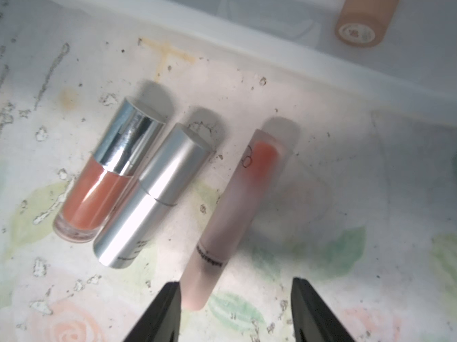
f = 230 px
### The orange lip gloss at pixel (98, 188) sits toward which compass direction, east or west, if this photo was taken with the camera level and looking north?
west

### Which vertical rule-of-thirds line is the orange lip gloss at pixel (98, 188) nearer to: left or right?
left

